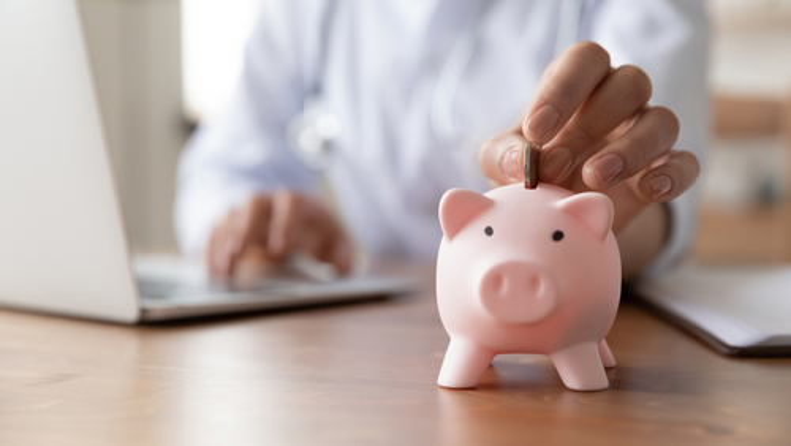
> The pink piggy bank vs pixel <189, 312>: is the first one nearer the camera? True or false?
true
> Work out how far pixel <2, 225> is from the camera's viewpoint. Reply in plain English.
Pixel <2, 225> appears at a camera distance of 0.638 m.
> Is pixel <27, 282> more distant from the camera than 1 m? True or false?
false
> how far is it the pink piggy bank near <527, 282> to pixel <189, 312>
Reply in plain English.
The distance from the pink piggy bank near <527, 282> to pixel <189, 312> is 0.275 m.
